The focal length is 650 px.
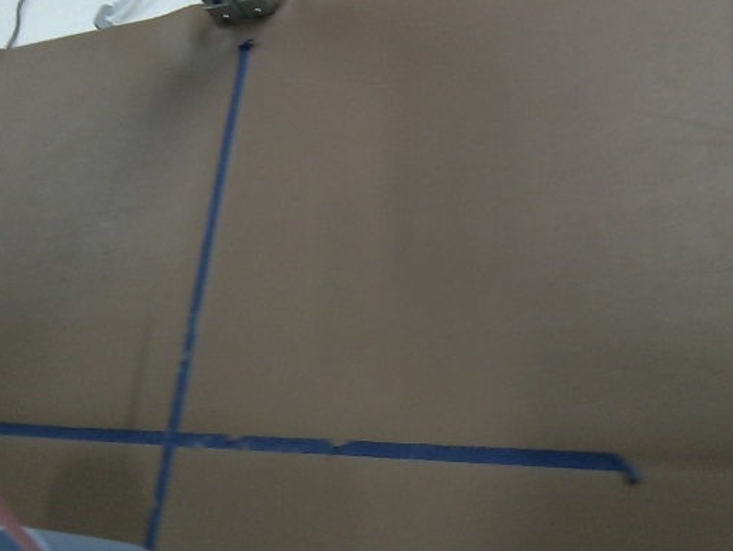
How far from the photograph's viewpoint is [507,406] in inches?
15.91

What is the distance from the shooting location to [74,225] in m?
0.567

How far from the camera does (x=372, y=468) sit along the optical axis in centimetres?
41.8

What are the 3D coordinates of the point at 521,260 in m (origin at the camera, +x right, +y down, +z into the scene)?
(0.103, -0.010, 0.431)

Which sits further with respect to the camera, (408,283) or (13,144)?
(13,144)

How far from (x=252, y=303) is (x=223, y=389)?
6.5cm

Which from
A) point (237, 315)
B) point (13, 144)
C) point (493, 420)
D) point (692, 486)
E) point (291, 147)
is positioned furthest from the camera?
point (13, 144)

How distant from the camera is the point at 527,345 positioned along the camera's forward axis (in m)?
0.412

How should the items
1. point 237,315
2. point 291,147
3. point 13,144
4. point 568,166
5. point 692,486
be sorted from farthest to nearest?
point 13,144 → point 291,147 → point 237,315 → point 568,166 → point 692,486

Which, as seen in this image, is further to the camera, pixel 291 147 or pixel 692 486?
pixel 291 147

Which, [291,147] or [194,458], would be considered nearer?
[194,458]

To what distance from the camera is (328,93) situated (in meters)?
0.528

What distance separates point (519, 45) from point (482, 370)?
248 mm

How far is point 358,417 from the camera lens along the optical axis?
432 mm

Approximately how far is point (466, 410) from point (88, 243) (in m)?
0.348

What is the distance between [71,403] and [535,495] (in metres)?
0.349

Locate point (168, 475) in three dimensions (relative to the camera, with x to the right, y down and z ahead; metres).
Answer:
(-0.137, 0.139, 0.462)

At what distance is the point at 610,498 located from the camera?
36.9 centimetres

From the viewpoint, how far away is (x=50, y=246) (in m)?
0.568

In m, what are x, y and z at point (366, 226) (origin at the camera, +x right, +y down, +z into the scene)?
(0.000, -0.036, 0.476)

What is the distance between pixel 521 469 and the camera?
15.31 inches

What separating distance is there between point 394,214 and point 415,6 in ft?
0.609

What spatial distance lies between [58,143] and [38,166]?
27 millimetres
